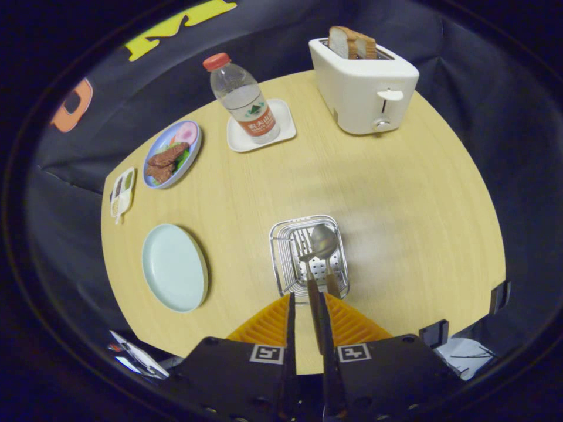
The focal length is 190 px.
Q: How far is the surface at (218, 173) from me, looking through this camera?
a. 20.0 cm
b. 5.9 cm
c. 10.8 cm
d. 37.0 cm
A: d. 37.0 cm
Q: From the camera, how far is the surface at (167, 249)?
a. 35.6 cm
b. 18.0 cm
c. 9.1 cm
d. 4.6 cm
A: a. 35.6 cm
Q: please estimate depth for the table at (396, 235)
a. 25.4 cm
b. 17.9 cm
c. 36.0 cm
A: a. 25.4 cm
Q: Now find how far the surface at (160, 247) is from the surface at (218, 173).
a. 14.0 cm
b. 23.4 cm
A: b. 23.4 cm
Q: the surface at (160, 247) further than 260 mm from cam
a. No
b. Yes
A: b. Yes
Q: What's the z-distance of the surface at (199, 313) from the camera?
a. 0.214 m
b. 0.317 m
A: b. 0.317 m
